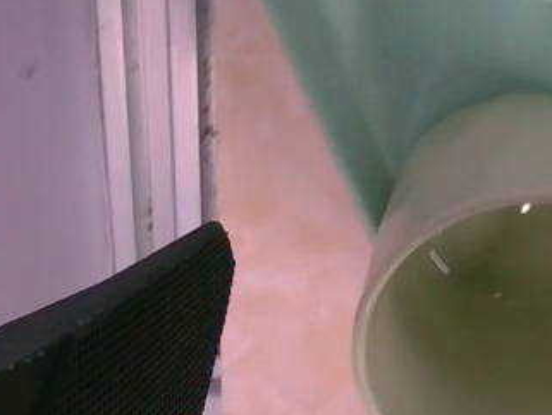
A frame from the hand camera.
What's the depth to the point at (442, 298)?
About 9.8 in.
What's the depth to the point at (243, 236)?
About 10.9 in.
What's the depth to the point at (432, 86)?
About 9.1 in.
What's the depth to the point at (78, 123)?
About 12.0 in.
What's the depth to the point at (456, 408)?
About 8.1 in.
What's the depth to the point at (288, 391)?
About 11.8 in.
